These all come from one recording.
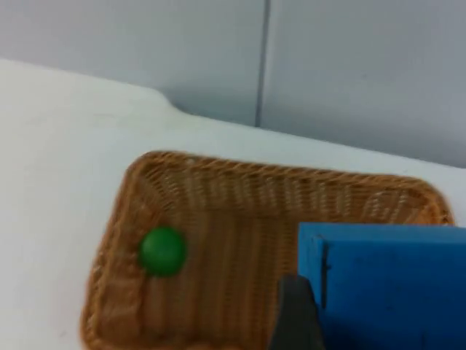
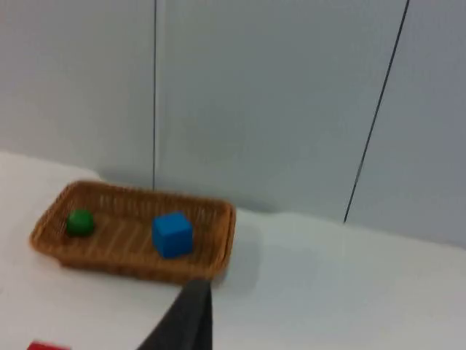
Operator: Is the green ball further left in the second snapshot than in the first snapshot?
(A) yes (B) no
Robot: A
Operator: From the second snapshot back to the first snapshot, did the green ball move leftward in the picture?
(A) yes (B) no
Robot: B
